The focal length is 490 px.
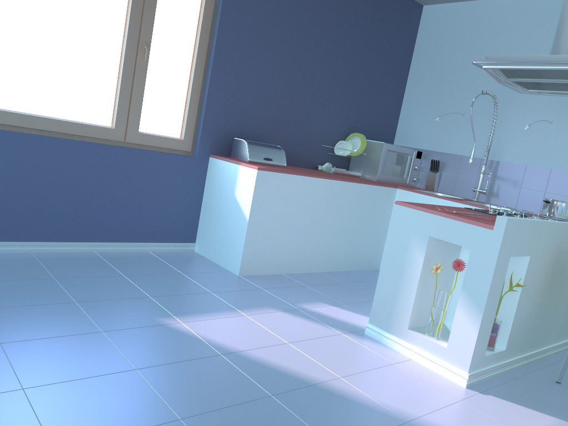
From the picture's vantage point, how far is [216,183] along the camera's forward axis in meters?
3.60

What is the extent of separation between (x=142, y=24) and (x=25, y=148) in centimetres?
108

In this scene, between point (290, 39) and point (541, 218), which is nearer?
point (541, 218)

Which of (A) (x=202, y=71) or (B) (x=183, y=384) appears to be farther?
(A) (x=202, y=71)

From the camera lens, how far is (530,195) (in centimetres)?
398

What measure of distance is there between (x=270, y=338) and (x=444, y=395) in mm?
829

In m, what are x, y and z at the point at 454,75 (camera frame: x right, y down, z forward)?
(1.58, -1.28, 4.56)

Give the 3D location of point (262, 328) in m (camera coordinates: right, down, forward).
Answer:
(-0.11, 0.59, 2.51)

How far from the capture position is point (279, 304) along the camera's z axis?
2.91 meters

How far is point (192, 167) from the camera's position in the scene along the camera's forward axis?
3609mm

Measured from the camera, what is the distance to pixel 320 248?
3.80 m

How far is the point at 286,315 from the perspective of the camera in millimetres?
2759

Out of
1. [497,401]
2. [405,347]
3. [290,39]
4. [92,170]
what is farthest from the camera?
[290,39]

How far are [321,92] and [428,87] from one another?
1.20 m

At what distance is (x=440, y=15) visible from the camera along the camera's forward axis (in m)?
4.70

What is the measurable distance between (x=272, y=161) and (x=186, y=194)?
2.23ft

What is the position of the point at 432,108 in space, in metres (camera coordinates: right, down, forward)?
(1.42, -1.00, 4.71)

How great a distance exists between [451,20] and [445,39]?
174 millimetres

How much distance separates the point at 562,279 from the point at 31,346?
270 cm

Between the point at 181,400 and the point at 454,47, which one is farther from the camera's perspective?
the point at 454,47

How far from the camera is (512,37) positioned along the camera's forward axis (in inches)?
164

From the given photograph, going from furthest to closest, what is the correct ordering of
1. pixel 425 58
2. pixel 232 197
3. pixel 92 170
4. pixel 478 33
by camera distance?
pixel 425 58 > pixel 478 33 > pixel 232 197 > pixel 92 170

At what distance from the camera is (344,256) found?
4.01 metres
